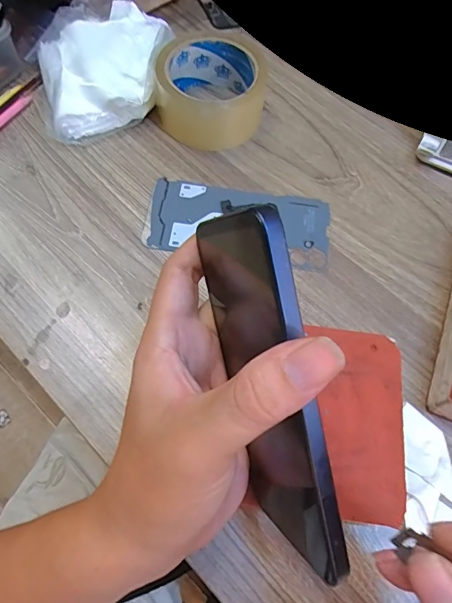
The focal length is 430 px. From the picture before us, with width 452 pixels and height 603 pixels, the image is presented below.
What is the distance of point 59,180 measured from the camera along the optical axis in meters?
0.37

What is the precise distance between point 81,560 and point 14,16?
1.621ft

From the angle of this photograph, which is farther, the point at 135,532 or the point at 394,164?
the point at 394,164

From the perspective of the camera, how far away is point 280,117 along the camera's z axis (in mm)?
416

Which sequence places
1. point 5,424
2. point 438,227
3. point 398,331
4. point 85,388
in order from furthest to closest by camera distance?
point 5,424 → point 438,227 → point 398,331 → point 85,388

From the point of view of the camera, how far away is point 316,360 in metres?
0.15

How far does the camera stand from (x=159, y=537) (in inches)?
6.99

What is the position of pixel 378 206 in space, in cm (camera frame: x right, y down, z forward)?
(13.5, -8.4, 38.0)

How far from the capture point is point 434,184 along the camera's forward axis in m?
0.39

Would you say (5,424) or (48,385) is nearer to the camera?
(48,385)

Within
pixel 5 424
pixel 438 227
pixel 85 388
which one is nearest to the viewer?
pixel 85 388

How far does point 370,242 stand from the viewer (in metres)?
0.36

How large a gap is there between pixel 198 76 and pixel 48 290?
0.26 m

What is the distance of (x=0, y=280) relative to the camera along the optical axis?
331mm

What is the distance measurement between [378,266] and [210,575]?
0.26m

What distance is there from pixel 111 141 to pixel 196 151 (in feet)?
0.26

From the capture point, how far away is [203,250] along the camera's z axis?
22.1 cm

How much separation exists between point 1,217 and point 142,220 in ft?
0.39

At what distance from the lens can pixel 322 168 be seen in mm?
394

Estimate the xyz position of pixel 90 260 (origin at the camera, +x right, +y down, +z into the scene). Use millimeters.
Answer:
(-108, -33, 343)

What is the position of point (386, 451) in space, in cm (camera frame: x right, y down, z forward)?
(9.7, 9.0, 25.8)

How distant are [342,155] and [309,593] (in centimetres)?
34.8

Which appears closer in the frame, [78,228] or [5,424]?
[78,228]
